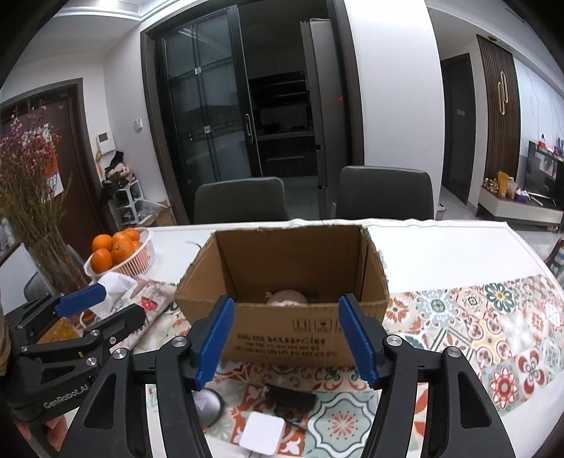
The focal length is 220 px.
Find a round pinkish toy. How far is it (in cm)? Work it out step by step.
Location: (287, 298)
Endpoints: (267, 298), (305, 297)
Span in the image = sqrt((305 - 267)^2 + (298 - 297)^2) = 38 px
Physical span ≈ 6.4 cm
Depth = focal length * physical span / span in the image = 220 * 6.4 / 38 = 37.1 cm
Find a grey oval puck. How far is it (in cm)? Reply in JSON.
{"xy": [208, 404], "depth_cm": 20.9}
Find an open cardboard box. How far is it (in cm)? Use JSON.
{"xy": [300, 334], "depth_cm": 21.6}
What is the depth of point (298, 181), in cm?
321.4
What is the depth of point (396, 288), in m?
0.373
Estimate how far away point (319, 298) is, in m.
0.368
